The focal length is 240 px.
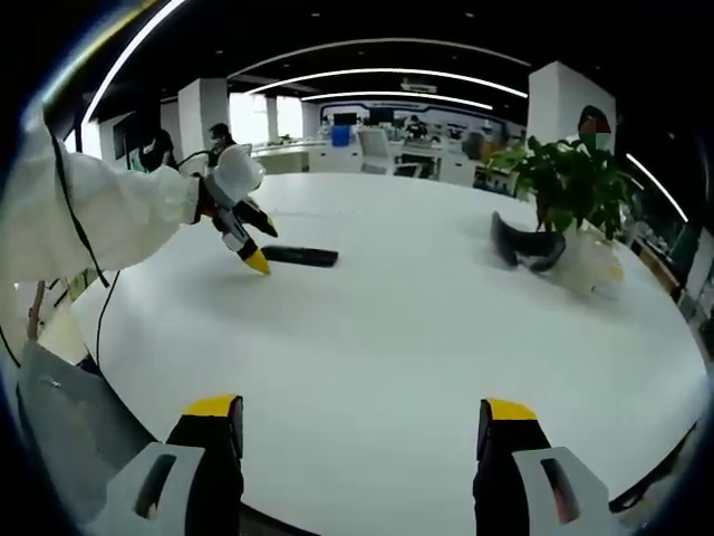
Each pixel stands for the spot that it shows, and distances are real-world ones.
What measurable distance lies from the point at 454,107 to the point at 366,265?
565.5 cm

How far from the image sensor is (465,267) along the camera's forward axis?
39.3 cm

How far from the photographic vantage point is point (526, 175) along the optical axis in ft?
1.29

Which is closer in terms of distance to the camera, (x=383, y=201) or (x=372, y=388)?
(x=372, y=388)

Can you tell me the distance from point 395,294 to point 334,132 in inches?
119.21

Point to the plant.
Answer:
(571, 179)

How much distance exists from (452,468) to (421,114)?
581.1cm

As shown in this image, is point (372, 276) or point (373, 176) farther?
point (373, 176)

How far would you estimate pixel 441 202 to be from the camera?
69.1 centimetres

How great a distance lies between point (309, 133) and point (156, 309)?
5.98 metres

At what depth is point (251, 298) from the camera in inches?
12.79

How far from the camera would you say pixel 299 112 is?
14.844 ft

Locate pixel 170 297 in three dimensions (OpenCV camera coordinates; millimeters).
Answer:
(-337, 20, 323)

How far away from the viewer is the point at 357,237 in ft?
1.56

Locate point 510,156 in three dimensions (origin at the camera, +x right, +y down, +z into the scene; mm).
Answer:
(359, -307, 411)

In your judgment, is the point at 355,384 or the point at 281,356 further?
the point at 281,356

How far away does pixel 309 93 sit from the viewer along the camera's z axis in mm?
4161

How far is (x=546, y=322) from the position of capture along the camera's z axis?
0.917ft
